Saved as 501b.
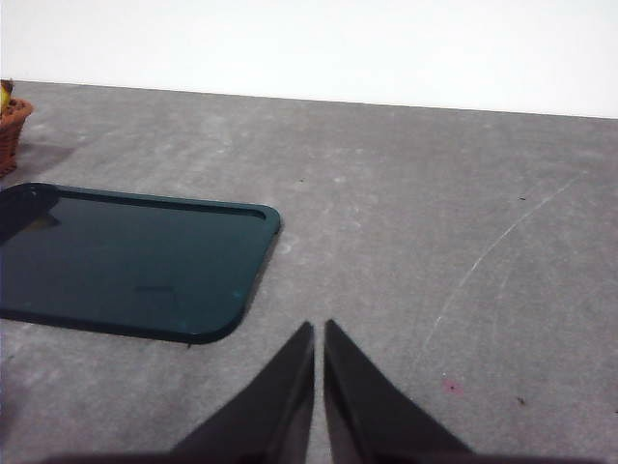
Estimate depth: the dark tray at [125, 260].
approx. 335 mm
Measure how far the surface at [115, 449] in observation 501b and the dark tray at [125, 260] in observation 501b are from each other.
approx. 156 mm
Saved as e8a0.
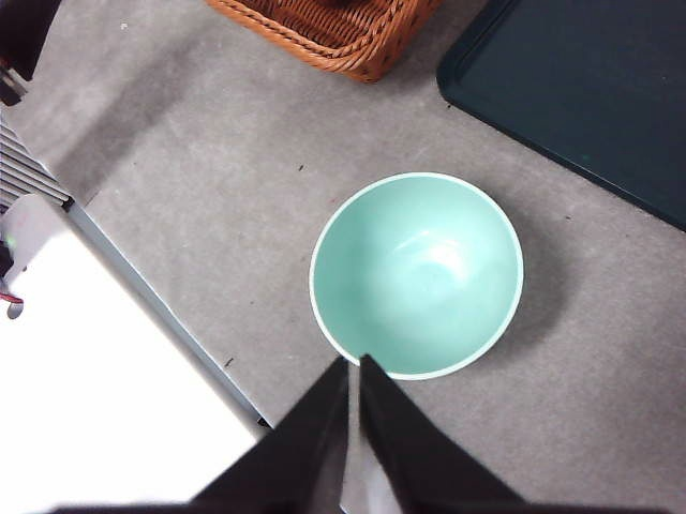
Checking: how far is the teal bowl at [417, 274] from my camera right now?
approx. 324 mm
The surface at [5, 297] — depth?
approx. 430 mm
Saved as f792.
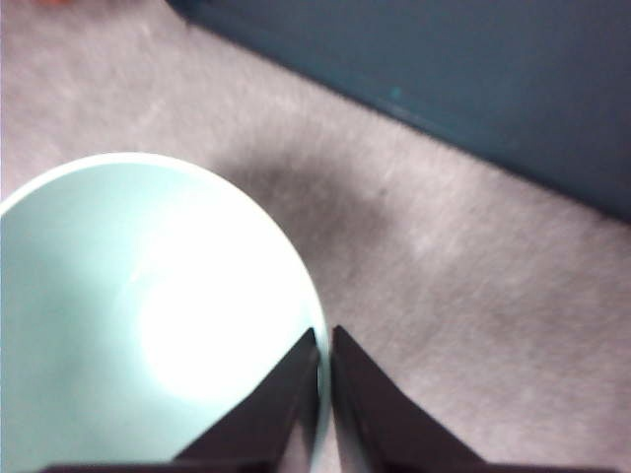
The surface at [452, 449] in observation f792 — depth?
approx. 69 mm
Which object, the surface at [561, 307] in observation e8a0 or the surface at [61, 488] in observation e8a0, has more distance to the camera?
the surface at [61, 488] in observation e8a0
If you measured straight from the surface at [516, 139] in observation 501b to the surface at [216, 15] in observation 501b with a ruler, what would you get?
approx. 466 mm
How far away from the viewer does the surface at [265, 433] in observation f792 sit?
approx. 74 mm
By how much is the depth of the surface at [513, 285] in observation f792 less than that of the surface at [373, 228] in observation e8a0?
162 mm
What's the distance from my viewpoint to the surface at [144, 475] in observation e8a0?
approx. 339 mm
